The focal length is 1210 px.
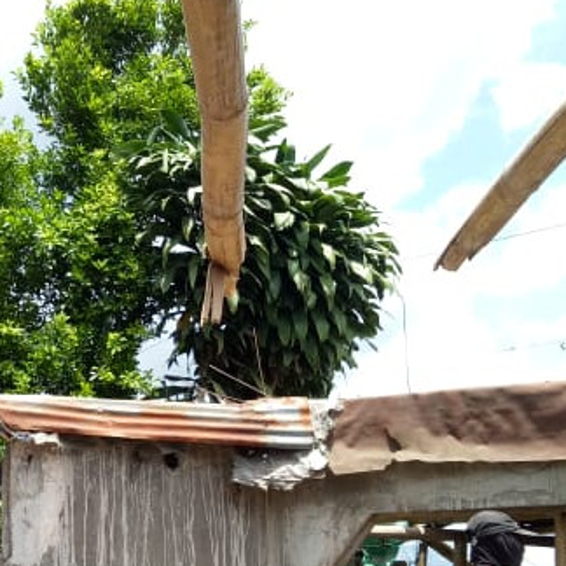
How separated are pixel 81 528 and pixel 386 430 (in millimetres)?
2523

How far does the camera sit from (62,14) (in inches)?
853

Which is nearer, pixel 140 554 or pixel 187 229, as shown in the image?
pixel 140 554

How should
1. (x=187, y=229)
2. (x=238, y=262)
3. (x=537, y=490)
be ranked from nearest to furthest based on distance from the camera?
(x=238, y=262)
(x=537, y=490)
(x=187, y=229)

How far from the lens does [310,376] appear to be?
15.9m

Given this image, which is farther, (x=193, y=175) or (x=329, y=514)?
(x=193, y=175)

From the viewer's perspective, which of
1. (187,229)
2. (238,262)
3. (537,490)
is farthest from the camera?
(187,229)

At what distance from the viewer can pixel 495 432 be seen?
8.89 meters

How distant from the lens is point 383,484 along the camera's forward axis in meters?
9.31

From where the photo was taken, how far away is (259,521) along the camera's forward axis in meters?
9.70

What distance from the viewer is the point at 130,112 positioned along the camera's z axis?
20713mm

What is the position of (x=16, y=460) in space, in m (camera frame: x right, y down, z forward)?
(-2.12, 1.41, 9.50)

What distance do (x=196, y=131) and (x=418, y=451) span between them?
10384mm

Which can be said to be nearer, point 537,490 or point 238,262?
point 238,262

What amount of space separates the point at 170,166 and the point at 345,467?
8.19m

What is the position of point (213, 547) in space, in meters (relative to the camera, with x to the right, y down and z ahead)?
(-0.55, 2.12, 9.55)

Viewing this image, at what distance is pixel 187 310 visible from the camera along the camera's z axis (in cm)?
1619

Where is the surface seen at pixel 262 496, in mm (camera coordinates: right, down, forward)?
(-164, 1746, 9739)

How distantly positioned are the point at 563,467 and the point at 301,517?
7.13 feet

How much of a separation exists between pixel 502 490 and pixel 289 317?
7.00 m

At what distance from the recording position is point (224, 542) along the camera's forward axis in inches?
377

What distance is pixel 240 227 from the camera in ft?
9.95

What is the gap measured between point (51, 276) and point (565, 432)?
1193 cm
